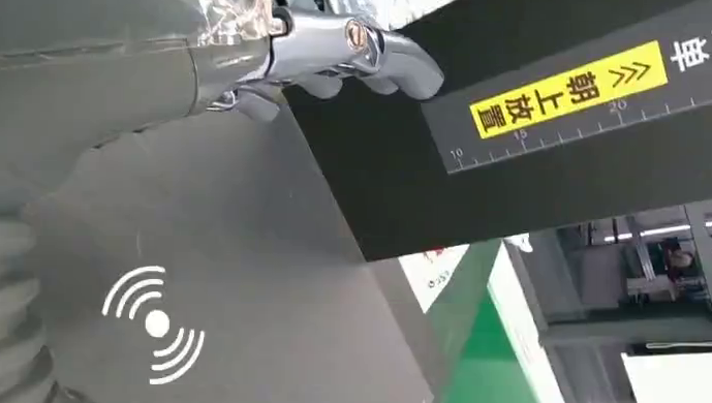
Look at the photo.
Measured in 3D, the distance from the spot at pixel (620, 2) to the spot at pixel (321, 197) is 0.226 m.
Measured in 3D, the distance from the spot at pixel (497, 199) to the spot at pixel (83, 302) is 0.251 m.
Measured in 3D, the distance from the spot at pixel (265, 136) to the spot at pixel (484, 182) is 0.155 m.
